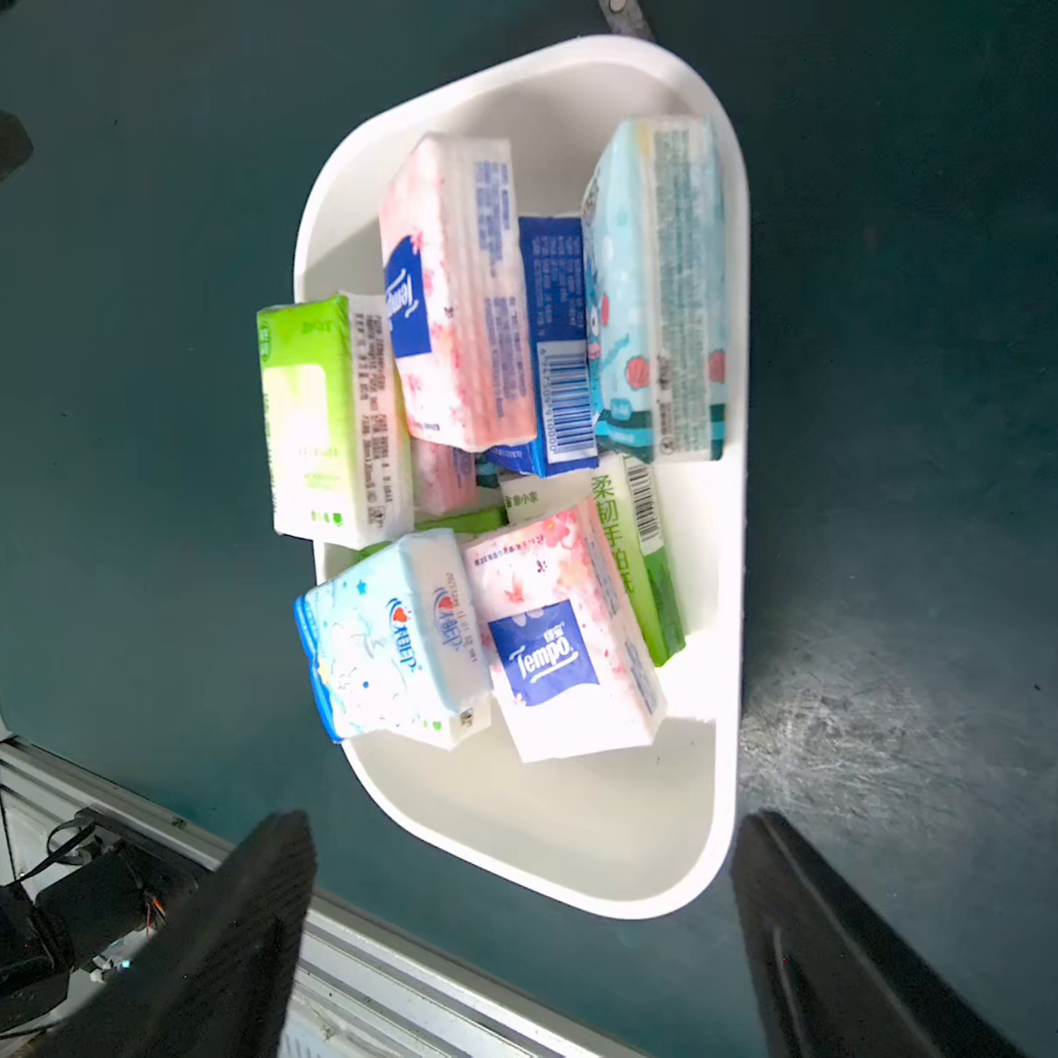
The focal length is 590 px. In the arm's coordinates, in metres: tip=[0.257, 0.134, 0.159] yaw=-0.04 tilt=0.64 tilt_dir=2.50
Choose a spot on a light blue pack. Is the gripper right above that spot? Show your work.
Light blue pack: at (652, 214)
Spot straight below the gripper: (732, 619)
Gap right in the image: about -0.007 m
Gap up in the image: about 0.112 m
Image right, in the arm's axes = (cos(yaw), sin(yaw)) = (cos(-0.04), sin(-0.04)) = (0.999, -0.040)
Image up, in the arm's axes = (-sin(yaw), cos(yaw)) = (0.040, 0.999)
Move = gap right * image right + gap up * image up = -0.007 * (0.999, -0.040) + 0.112 * (0.040, 0.999) = (-0.003, 0.112) m
Target = tip + move = (0.257, 0.134) + (-0.003, 0.112) = (0.254, 0.246) m
Length of the move = sqrt((-0.003)^2 + 0.112^2) = 0.112 m
Lined up (within 0.02 m)? 0.112 >= 0.02, so no
